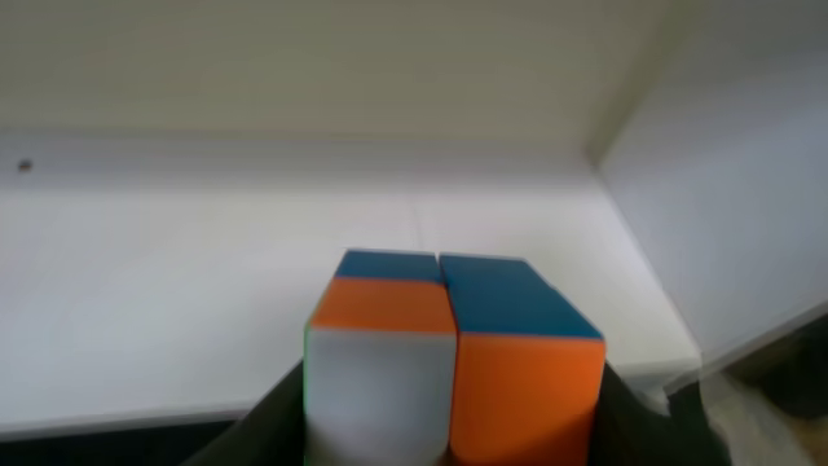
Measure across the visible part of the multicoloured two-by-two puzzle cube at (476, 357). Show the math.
Actual span ≈ 5.2 cm
Edges: (305, 357), (603, 357)
Span in the image = 603 - 305 = 298 px
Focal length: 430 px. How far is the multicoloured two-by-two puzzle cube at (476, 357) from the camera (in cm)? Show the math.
Distance from the camera = focal length · actual span / span in the image = 430 · 5.2 / 298 = 7.5 cm
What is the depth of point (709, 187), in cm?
29.5
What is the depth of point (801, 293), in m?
0.242
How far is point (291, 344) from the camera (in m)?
0.241
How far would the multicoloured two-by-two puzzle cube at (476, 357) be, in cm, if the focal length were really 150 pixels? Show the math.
Distance from the camera = focal length · actual span / span in the image = 150 · 5.2 / 298 = 2.6 cm
